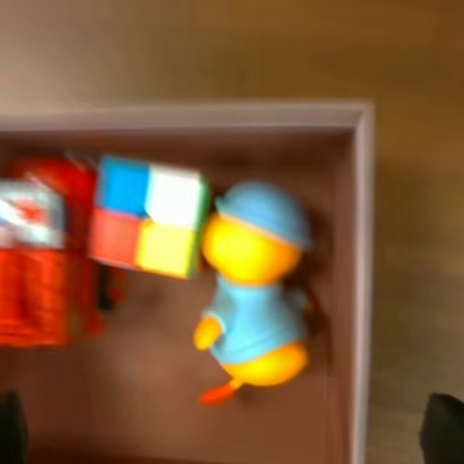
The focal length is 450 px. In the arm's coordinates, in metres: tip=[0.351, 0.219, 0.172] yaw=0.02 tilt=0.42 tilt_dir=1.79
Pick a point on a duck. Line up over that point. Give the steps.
Duck: pixel (251, 331)
Going straight down, the gripper lands at: (252, 312)
Error right in the picture ≈ 0.000 m
Error up in the picture ≈ -0.009 m
Picture right, in the arm's axes = (cos(yaw), sin(yaw)) = (cos(0.02), sin(0.02)) = (1.000, 0.020)
Picture up, in the arm's axes = (-sin(yaw), cos(yaw)) = (-0.020, 1.000)
Move = error right × picture right + error up × picture up = 0.000 × (1.000, 0.020) + (-0.009) × (-0.020, 1.000) = (0.000, -0.009) m
Goal = tip + move = (0.351, 0.219) + (0.000, -0.009) = (0.351, 0.210) m
Distance to move = √(0.000² + (-0.009)²) = 0.009 m
Lined up already (within 0.02 m)? 0.009 < 0.02, so yes
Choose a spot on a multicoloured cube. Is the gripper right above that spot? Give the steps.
Multicoloured cube: pixel (153, 195)
Going straight down, the gripper lands at: (252, 312)
Error right in the picture ≈ -0.050 m
Error up in the picture ≈ 0.059 m
Picture right, in the arm's axes = (cos(yaw), sin(yaw)) = (cos(0.02), sin(0.02)) = (1.000, 0.020)
Picture up, in the arm's axes = (-sin(yaw), cos(yaw)) = (-0.020, 1.000)
Move = error right × picture right + error up × picture up = -0.050 × (1.000, 0.020) + 0.059 × (-0.020, 1.000) = (-0.051, 0.058) m
Goal = tip + move = (0.351, 0.219) + (-0.051, 0.058) = (0.300, 0.277) m
Distance to move = √((-0.051)² + 0.058²) = 0.077 m
Lined up (within 0.02 m)? 0.077 ≥ 0.02, so no
